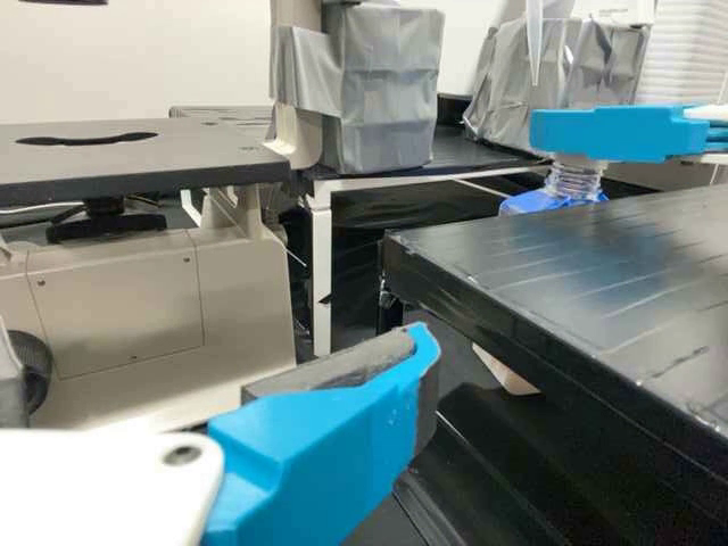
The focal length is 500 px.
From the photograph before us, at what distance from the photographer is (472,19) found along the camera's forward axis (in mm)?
544

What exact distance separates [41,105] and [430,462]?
772 mm

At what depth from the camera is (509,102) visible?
1.519 ft

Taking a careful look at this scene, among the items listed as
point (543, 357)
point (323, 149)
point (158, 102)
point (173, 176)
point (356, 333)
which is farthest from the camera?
point (158, 102)

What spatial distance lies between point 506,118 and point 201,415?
1.208 feet

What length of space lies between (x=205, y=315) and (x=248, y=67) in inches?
25.39

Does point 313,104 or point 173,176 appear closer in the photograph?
point 173,176

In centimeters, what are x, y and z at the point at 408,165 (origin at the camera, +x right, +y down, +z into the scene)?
(3.5, -8.3, 38.3)

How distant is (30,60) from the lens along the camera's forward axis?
2.370 ft

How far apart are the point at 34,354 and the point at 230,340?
0.112 metres

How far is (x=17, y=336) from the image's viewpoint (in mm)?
278

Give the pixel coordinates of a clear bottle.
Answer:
(561, 195)

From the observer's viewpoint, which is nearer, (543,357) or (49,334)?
(543,357)

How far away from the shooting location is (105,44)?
752 millimetres

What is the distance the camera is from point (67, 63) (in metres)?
0.741

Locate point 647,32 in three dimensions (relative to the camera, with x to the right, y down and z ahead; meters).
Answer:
(0.238, -0.203, 0.421)

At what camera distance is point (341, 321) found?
46.3 cm

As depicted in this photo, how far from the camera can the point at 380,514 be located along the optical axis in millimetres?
284
